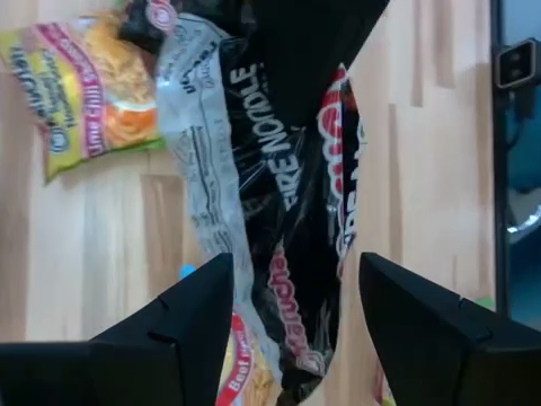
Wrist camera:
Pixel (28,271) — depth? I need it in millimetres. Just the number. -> 307
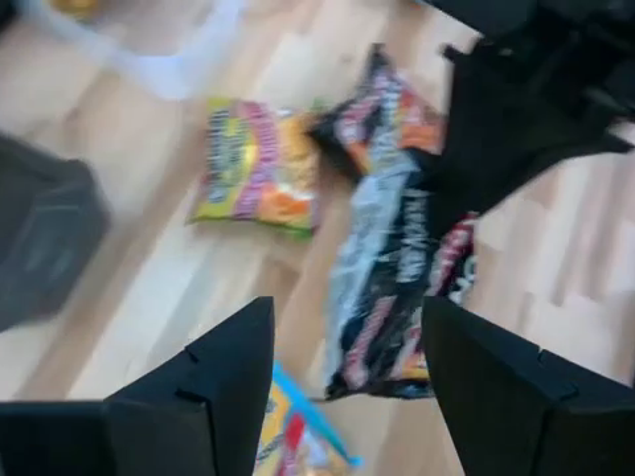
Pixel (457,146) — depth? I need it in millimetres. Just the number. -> 190
